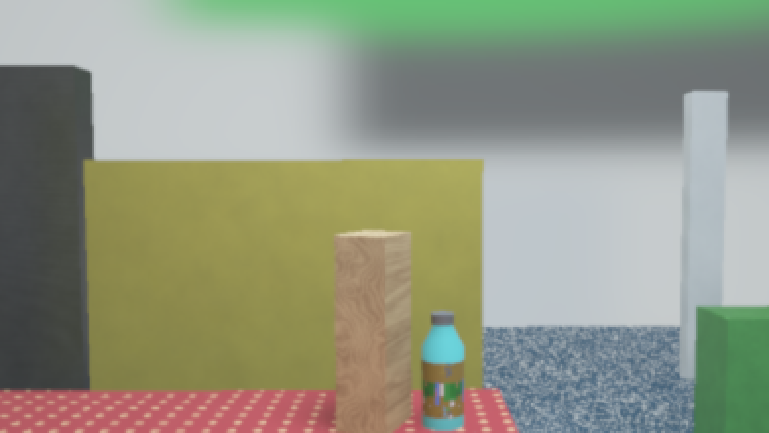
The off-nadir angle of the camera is 88 degrees.
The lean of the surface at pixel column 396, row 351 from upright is 0 degrees.
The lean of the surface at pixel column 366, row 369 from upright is 0 degrees.
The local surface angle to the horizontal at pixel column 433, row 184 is 90 degrees.
